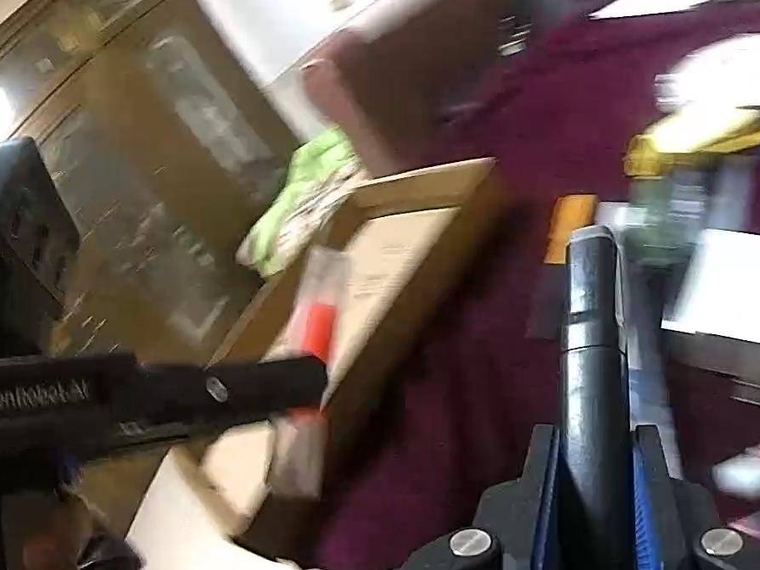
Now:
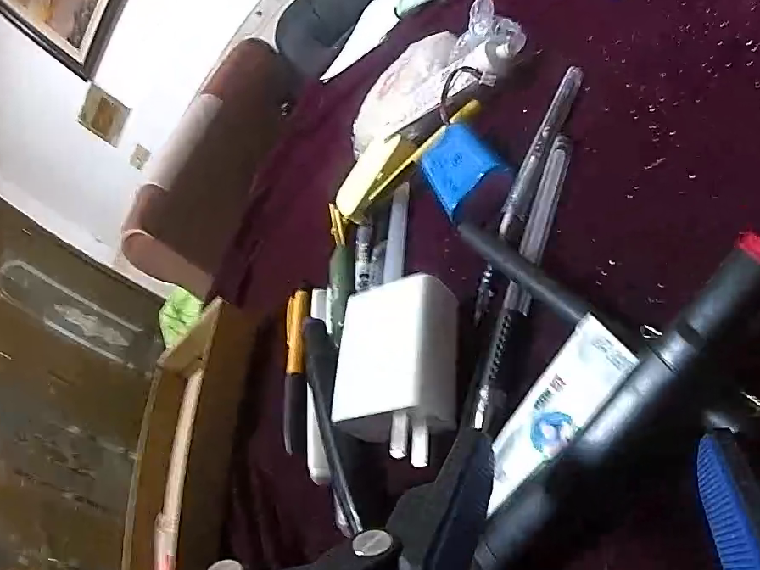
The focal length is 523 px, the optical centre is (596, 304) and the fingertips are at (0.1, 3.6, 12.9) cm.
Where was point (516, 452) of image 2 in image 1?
out of view
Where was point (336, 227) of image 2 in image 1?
[644, 158]
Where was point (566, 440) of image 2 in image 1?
out of view
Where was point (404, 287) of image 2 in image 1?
out of view
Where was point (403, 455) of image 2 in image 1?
[744, 384]
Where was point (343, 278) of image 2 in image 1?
[659, 206]
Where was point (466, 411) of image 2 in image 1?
out of view
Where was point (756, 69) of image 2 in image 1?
out of view
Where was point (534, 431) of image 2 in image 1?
out of view
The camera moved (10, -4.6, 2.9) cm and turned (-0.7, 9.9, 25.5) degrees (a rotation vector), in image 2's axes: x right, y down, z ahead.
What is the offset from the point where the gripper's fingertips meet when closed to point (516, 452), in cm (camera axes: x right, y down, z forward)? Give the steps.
Match in image 1: out of view, so can't triangulate
Depth by eye: about 14.4 cm
Right of the camera: about -2.3 cm
Down from the camera: about 4.2 cm
From the fingertips = (right, down, depth) - fingertips = (-2.3, 4.2, 14.4) - (0.1, 3.6, 12.9) = (-2.4, 0.6, 1.5) cm
Between the fingers? maybe
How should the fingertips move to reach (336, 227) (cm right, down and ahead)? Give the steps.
Match in image 1: (644, 158)
Lens distortion: too large to triangulate
Depth by eye: about 30.6 cm
Right of the camera: about -16.8 cm
Down from the camera: about -4.9 cm
From the fingertips = (right, down, depth) - fingertips = (-16.8, -4.9, 30.6) - (0.1, 3.6, 12.9) = (-16.9, -8.5, 17.7) cm
Between the fingers? no
